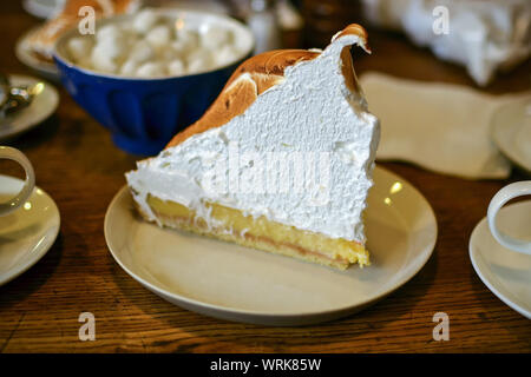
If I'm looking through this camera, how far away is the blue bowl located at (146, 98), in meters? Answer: Looks like 0.496 meters.
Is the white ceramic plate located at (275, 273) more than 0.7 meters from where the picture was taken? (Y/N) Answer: N.
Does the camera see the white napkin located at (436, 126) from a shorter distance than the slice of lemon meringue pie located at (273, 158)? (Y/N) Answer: N.
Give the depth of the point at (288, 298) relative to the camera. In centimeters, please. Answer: 41.1 centimeters or so.
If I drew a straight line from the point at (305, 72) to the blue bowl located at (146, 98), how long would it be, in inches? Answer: Roughly 5.2 inches.
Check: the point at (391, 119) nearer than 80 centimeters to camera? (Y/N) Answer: Y.
